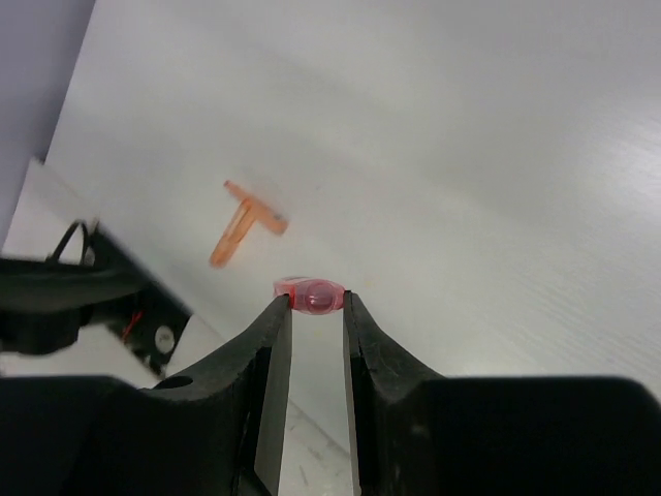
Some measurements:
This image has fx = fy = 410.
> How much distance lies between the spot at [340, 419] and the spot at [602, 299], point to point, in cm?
23.0
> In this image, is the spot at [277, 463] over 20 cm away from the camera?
no
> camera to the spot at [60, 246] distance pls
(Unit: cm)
53.6
